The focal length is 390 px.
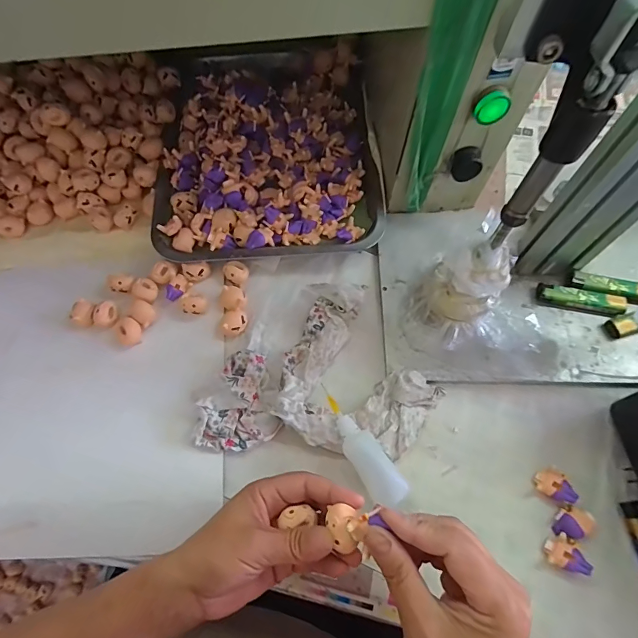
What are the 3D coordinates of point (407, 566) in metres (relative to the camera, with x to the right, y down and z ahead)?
(0.053, 0.149, 0.236)

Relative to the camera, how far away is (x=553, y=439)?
0.378 metres

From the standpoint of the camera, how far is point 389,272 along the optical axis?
17.32 inches

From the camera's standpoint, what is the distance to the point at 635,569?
12.97 inches

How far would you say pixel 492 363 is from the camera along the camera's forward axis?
1.310 ft

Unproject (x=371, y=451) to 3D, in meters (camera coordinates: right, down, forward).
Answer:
(0.043, 0.113, 0.335)

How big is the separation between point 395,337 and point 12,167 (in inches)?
19.47

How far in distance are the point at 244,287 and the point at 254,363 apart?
9.7cm

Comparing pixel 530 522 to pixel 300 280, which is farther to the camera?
pixel 300 280

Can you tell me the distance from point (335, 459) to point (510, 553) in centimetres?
16.1

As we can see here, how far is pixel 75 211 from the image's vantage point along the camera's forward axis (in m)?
0.452

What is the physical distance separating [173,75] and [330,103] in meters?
0.211

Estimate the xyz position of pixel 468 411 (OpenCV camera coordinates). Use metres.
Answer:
(0.143, 0.090, 0.388)

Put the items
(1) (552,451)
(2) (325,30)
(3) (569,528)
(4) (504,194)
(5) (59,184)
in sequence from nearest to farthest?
1. (2) (325,30)
2. (3) (569,528)
3. (1) (552,451)
4. (5) (59,184)
5. (4) (504,194)

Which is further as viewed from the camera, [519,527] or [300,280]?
[300,280]

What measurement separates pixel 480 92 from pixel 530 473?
33.4 cm

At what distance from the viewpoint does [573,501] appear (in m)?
0.342

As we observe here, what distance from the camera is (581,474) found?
36.6cm

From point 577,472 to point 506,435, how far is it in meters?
0.064

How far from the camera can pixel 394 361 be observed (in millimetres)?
399

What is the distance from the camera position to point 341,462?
1.195ft

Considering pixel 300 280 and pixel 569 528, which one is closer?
pixel 569 528

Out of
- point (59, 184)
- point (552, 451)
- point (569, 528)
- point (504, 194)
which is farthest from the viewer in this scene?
point (504, 194)
